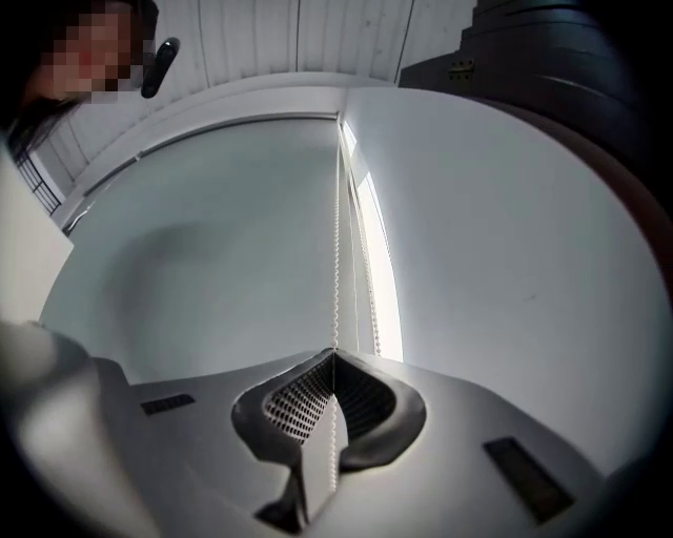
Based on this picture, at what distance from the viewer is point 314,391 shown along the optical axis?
3.22 inches

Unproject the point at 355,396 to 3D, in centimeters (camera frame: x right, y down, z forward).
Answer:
(1.2, 7.5, 7.9)

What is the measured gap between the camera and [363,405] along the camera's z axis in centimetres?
7.3

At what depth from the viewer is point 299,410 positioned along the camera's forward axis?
0.070m

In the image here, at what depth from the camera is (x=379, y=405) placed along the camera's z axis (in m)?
0.064

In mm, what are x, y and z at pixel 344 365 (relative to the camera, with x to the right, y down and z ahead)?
(5, 58, 89)

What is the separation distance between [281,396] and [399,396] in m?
0.052

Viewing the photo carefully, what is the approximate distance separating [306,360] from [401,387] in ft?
0.179

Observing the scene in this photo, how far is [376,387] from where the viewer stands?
0.068 m

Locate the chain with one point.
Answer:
(337, 242)

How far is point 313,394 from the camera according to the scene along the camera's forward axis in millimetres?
81

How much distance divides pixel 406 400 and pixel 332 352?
56 millimetres

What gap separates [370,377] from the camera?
0.235 ft

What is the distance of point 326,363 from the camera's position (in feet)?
0.302
